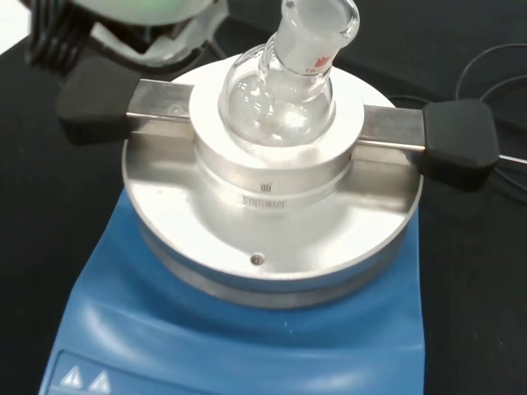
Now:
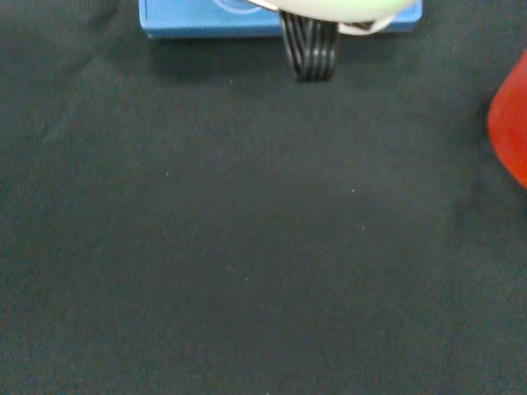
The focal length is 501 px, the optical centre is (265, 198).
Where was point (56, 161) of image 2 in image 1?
out of view
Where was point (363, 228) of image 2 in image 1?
out of view
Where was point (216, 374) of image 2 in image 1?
out of view
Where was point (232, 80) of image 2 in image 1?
out of view
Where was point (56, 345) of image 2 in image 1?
out of view
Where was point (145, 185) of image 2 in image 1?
out of view
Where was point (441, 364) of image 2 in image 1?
out of view
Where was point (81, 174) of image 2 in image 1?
out of view
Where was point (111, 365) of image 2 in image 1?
out of view
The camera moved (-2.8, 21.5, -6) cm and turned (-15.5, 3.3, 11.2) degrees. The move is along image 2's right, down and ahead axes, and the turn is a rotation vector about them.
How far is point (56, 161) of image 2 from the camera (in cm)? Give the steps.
Same point in image 1: out of view, so can't triangulate
Estimated depth ≈ 27.4 cm
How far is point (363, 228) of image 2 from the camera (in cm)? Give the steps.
Same point in image 1: out of view, so can't triangulate
Estimated depth ≈ 26.2 cm
